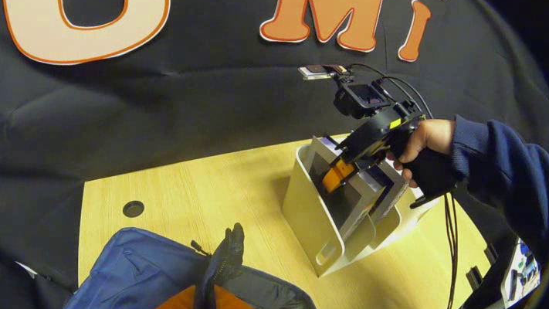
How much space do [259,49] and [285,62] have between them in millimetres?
82

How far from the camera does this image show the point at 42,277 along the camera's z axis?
45.7 centimetres

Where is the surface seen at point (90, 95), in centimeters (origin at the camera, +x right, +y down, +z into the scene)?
(-33.9, -14.8, 36.9)

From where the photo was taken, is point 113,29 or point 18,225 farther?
point 18,225

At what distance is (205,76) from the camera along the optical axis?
47.8 cm

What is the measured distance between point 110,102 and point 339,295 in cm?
67.7

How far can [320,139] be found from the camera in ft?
1.628

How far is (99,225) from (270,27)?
653mm

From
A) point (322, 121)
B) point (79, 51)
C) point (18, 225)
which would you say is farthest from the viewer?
point (322, 121)

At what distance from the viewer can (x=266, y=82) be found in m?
0.571

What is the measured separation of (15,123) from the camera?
27.6 cm

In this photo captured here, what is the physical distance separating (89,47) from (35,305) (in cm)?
82.9

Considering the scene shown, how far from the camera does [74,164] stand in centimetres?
46.7

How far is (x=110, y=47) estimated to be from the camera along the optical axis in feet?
1.040

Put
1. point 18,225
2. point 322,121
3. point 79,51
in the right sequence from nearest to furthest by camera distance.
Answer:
point 79,51, point 18,225, point 322,121

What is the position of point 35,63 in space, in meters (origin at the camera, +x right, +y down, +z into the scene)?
(-0.374, -0.207, 0.244)

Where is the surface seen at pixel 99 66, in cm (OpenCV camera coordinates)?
(-29.0, -19.6, 33.6)

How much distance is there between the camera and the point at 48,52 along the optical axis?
247 mm

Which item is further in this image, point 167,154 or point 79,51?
point 167,154

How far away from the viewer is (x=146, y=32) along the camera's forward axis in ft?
1.095

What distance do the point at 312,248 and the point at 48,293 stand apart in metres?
0.858

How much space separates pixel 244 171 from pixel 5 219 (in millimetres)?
718

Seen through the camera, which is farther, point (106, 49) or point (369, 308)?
point (369, 308)
